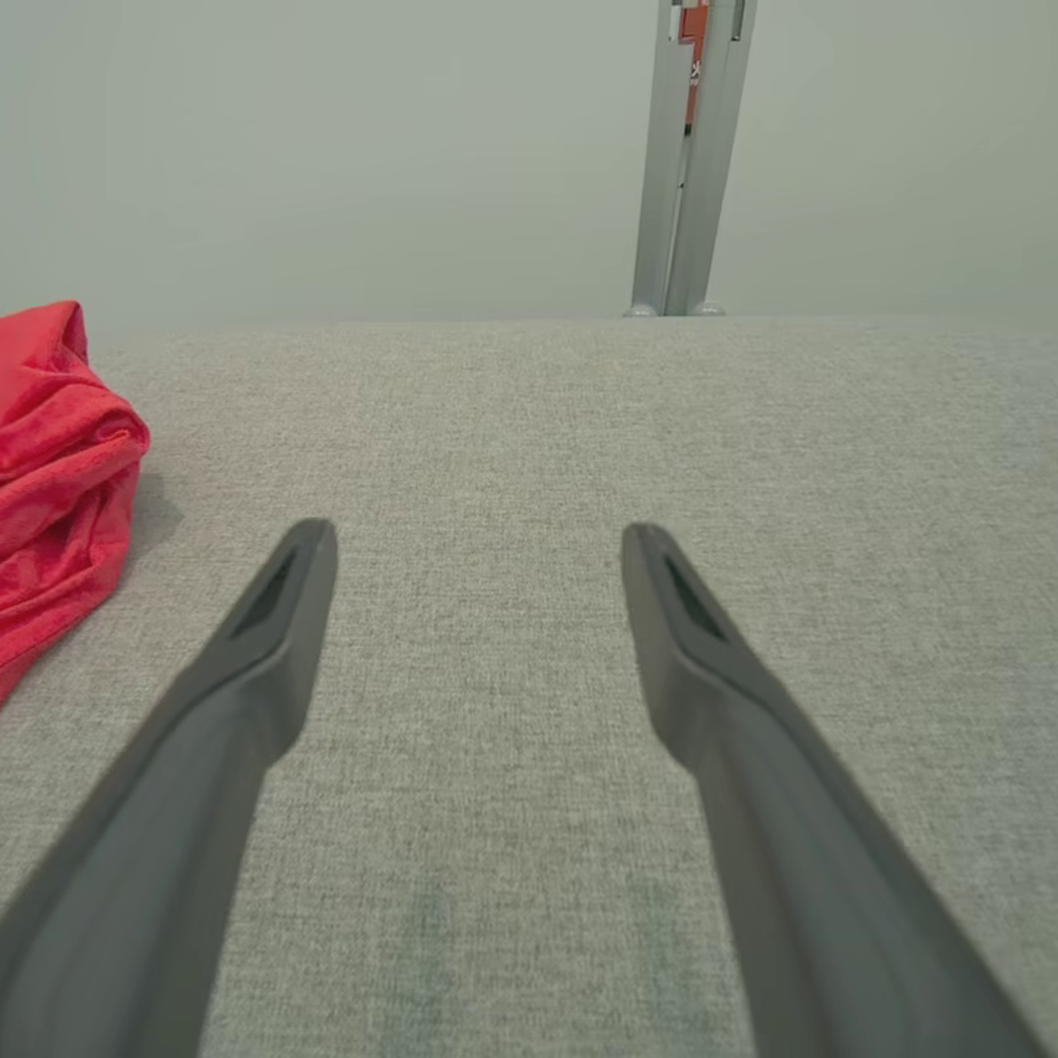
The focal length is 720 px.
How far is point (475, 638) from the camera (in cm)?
20.5
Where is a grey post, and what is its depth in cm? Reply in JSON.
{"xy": [704, 150], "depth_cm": 62.2}
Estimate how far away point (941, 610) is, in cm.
20.3
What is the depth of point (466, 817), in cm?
16.6
